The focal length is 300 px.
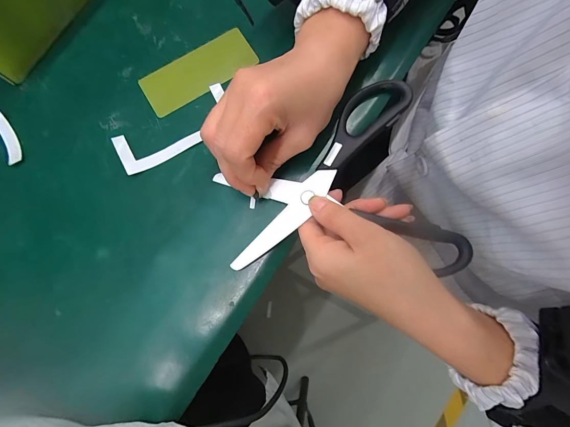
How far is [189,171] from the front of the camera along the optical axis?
23.9 cm

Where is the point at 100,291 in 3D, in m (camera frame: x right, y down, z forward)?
(-0.138, 0.059, 0.225)

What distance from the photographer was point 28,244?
23.2 cm

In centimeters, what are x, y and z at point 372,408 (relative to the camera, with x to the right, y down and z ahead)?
(25.8, 57.4, 87.5)

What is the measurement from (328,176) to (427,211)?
0.132m

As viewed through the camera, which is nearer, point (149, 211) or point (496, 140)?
point (496, 140)

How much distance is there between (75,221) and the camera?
0.767ft

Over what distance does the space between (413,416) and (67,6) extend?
112.9 cm

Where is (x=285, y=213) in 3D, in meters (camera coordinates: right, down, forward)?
(0.000, 0.000, 0.224)

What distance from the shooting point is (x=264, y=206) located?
9.10 inches

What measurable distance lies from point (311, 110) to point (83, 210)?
0.624ft

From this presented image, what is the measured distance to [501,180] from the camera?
18.4 cm

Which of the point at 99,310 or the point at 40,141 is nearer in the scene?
the point at 99,310

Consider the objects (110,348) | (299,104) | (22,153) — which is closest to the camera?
(299,104)

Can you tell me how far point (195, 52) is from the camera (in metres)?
0.258

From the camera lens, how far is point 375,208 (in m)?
0.218

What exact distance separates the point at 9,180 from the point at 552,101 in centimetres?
37.7

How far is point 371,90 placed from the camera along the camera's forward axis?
0.791ft

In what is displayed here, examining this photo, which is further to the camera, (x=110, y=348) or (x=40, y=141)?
(x=40, y=141)

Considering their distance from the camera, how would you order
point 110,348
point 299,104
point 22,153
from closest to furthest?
point 299,104, point 110,348, point 22,153

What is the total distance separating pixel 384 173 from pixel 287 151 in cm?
21.3

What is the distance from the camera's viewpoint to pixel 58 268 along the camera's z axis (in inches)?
9.00

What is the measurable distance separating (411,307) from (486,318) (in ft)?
0.227
